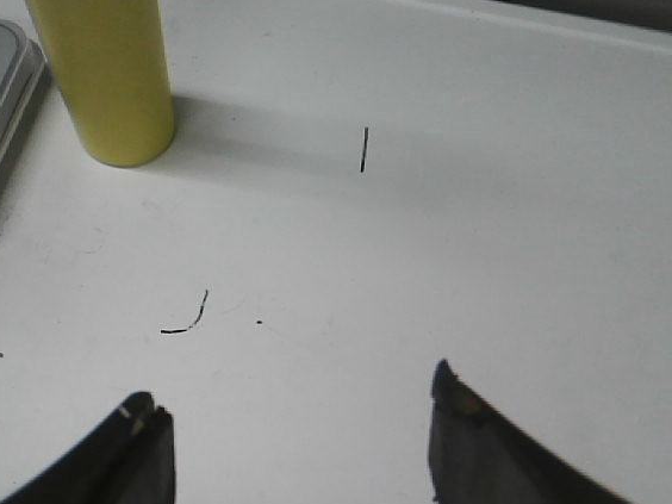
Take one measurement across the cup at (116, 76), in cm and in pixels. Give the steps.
True span ≈ 5.9 cm
Edges: (57, 85), (166, 70)
Span in pixels = √((166 - 57)² + (85 - 70)²) = 110 px
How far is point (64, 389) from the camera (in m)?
0.318
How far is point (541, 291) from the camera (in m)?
0.368
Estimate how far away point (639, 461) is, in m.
0.326
